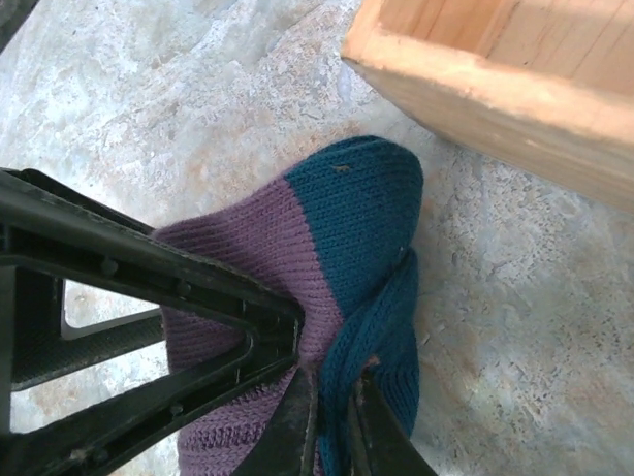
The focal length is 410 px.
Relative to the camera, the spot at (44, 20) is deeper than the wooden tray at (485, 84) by 26 cm.
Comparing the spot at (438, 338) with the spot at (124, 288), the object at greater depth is the spot at (438, 338).
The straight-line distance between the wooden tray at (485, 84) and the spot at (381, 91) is 3 cm.
